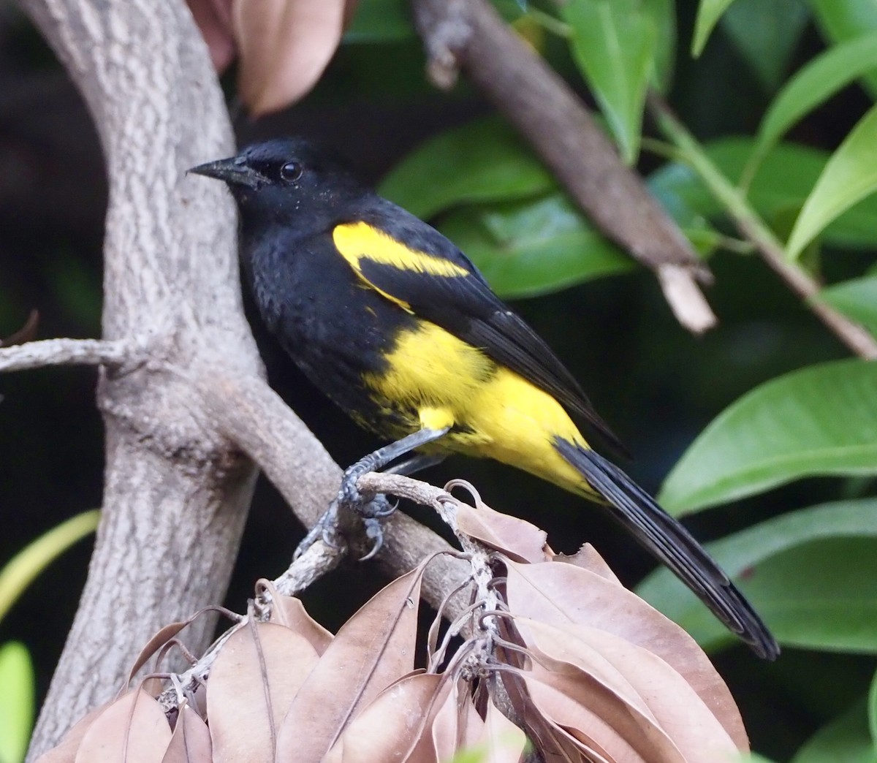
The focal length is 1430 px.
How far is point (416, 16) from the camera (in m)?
0.596
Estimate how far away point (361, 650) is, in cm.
34.3
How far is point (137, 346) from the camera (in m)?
0.474
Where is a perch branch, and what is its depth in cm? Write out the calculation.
Pixel: (329, 561)
Endpoints: (158, 698), (455, 498)
Apparent span = √((455 − 158)² + (698 − 498)²) = 358 px
True span ≈ 9.7 cm
Depth = focal length × true span / apparent span = 1430 × 9.7 / 358 = 38.7 cm
